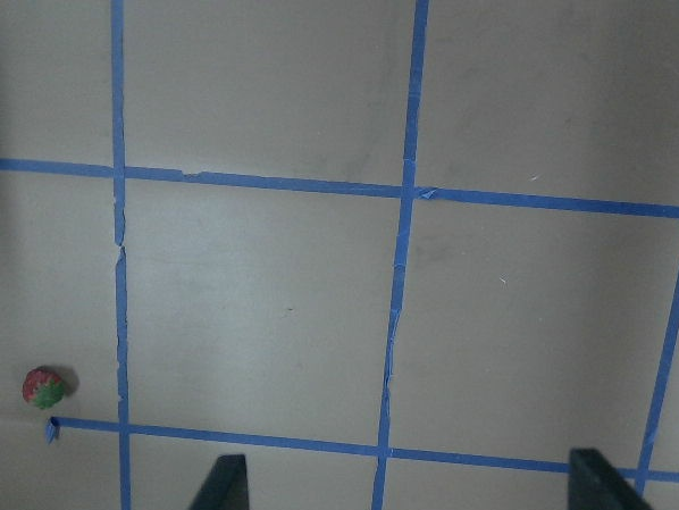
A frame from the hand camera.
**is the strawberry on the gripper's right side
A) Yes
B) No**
B)

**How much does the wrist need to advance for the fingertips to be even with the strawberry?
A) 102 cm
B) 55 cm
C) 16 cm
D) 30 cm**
D)

